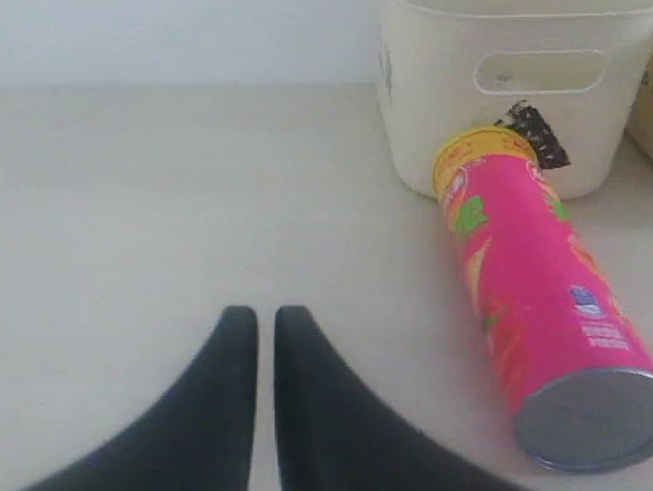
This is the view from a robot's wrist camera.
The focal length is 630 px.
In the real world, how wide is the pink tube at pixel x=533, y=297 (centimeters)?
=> 6.1 centimeters
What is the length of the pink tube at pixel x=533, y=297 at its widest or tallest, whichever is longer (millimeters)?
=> 219 millimeters
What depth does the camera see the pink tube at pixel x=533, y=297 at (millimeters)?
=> 300 millimeters
